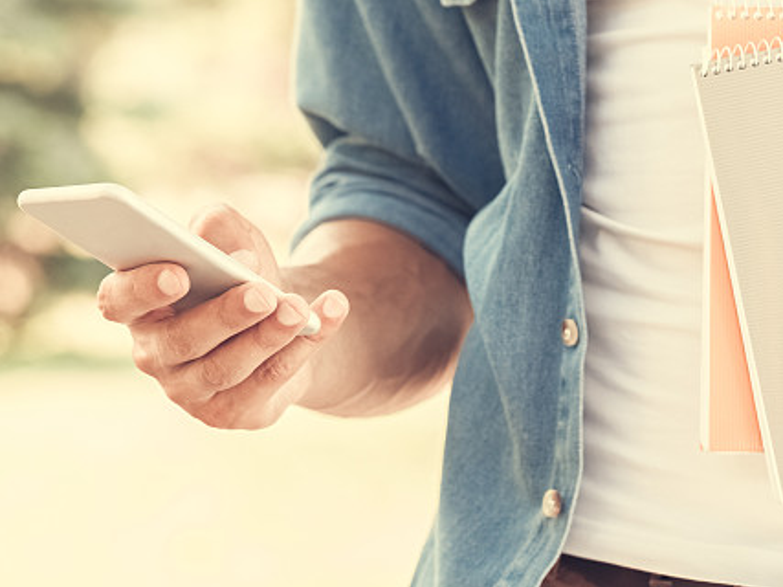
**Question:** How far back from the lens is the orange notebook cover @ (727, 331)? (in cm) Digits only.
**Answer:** 103

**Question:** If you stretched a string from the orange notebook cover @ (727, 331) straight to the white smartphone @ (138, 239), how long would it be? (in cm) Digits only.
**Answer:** 28

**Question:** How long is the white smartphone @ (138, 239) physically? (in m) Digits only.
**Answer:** 0.15

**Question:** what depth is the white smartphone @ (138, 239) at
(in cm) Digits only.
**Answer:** 99

